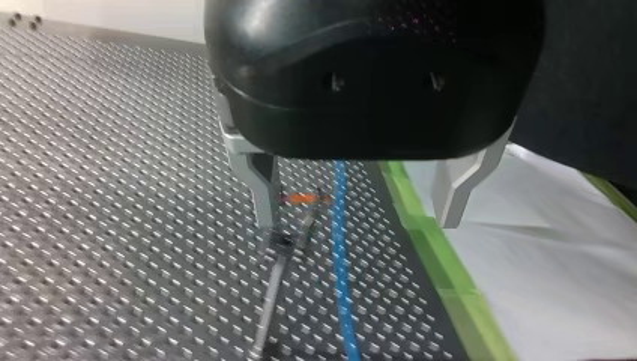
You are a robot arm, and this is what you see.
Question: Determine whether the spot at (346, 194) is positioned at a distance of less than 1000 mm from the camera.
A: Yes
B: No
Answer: A

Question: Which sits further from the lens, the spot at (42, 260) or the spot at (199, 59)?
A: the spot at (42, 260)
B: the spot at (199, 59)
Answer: B

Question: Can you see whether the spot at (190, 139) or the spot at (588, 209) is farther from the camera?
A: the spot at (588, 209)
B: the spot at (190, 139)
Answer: A

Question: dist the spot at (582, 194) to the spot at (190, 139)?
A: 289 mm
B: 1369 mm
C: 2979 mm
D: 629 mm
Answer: D

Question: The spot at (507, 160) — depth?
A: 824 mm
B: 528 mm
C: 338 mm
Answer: A

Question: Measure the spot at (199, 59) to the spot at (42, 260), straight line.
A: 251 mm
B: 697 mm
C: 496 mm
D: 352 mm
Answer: C

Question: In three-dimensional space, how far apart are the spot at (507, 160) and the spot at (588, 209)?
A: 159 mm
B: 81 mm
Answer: A

